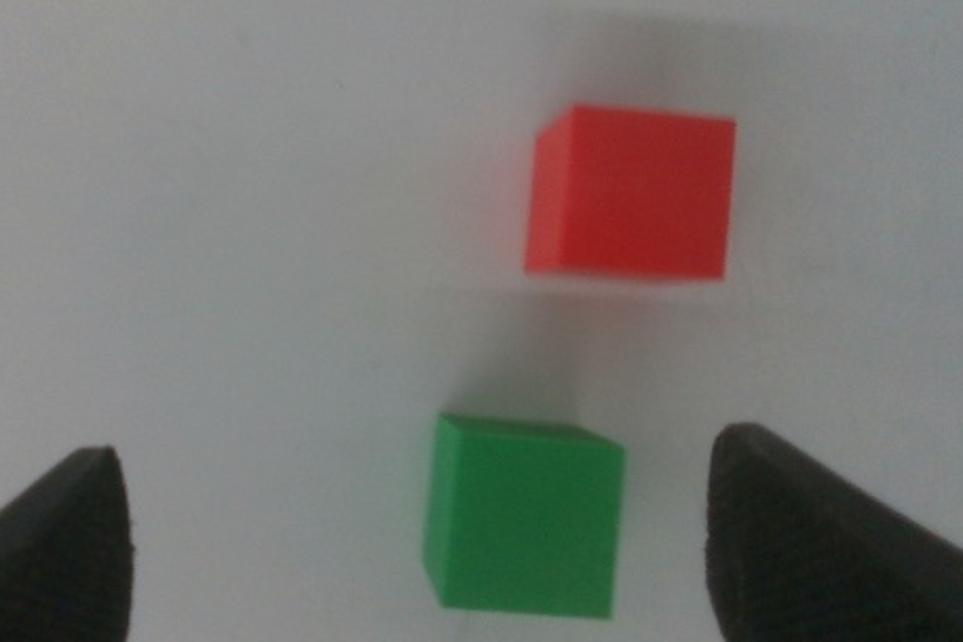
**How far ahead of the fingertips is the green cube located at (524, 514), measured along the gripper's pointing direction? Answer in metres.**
0.127

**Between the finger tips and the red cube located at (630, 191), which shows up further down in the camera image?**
The finger tips.

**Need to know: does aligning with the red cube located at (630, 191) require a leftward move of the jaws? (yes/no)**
No.

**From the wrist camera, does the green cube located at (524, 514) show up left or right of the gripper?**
right

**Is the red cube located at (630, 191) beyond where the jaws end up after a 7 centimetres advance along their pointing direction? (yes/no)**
Yes.

